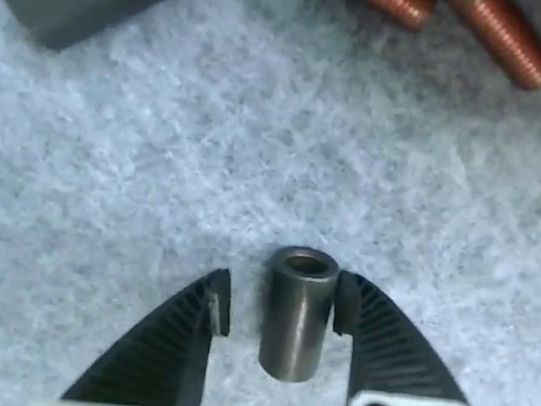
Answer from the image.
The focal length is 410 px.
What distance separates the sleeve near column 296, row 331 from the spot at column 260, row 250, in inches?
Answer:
0.9 in
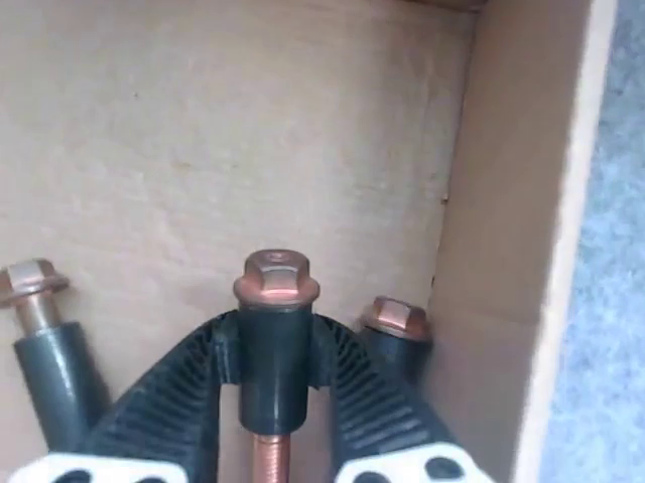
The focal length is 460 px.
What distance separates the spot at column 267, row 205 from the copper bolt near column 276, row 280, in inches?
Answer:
2.3 in
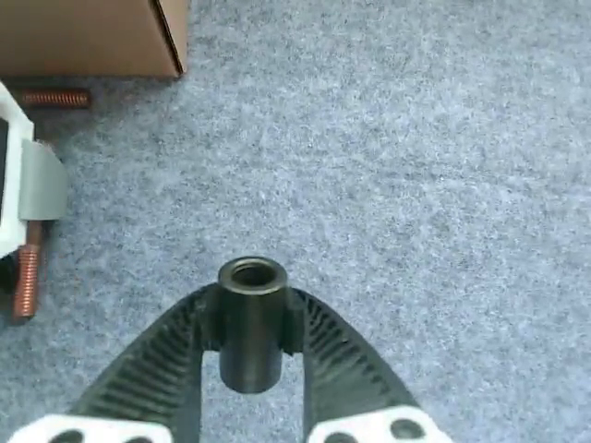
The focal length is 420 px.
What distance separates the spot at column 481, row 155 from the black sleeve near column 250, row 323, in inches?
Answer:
5.8 in
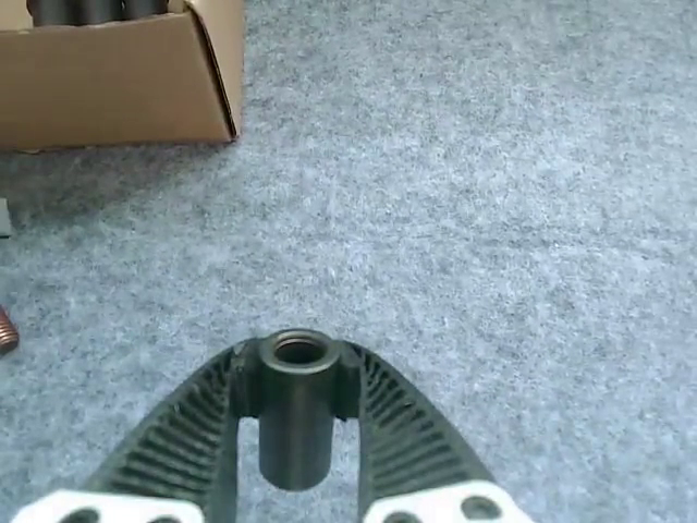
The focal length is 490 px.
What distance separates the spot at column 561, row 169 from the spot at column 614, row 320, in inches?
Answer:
2.5 in
